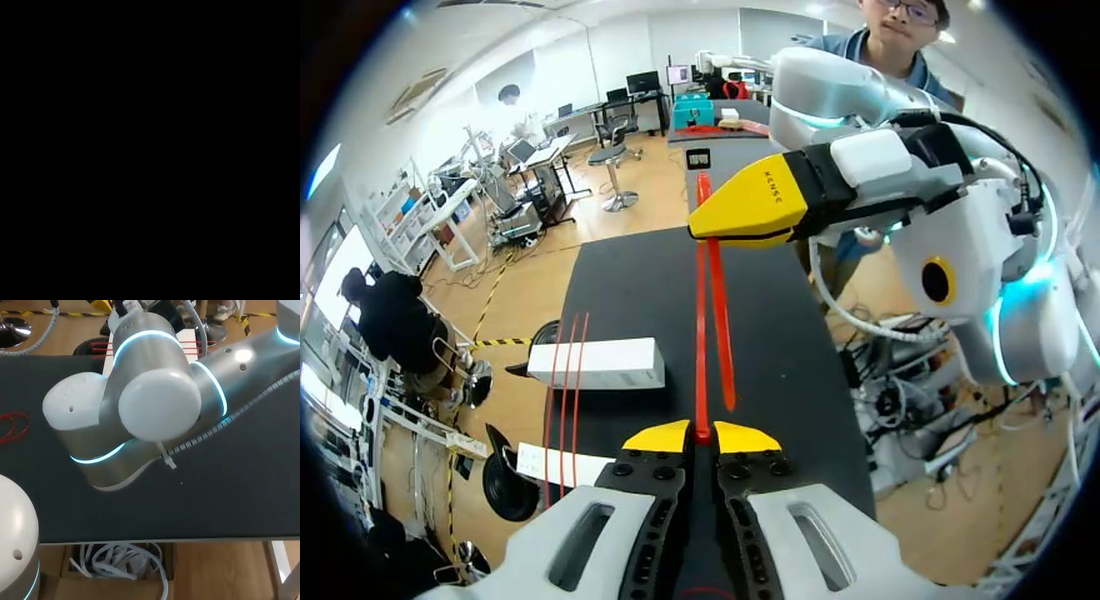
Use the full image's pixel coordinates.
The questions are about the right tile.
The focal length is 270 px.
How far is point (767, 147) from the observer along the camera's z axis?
1.452 metres

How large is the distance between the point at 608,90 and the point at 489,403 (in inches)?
182.83

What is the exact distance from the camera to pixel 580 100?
10.960 feet

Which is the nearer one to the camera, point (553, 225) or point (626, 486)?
point (626, 486)

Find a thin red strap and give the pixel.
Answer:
(700, 325)

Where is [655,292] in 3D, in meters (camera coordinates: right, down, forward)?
(-0.132, -0.042, 0.689)

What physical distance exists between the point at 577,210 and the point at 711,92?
8.620ft

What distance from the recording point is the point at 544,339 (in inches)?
40.16

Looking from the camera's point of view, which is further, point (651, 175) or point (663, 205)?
point (651, 175)

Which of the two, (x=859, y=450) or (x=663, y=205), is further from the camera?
(x=663, y=205)

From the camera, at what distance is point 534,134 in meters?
1.946

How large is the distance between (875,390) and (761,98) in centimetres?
437.8

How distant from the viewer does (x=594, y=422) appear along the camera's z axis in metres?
0.491

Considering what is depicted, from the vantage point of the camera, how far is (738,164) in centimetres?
156.8

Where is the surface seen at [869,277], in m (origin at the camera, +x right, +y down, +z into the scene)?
(1.241, -0.234, 1.730)

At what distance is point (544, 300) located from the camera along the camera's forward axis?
1.732 metres

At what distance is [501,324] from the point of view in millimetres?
1623

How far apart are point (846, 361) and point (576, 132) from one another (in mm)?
5193
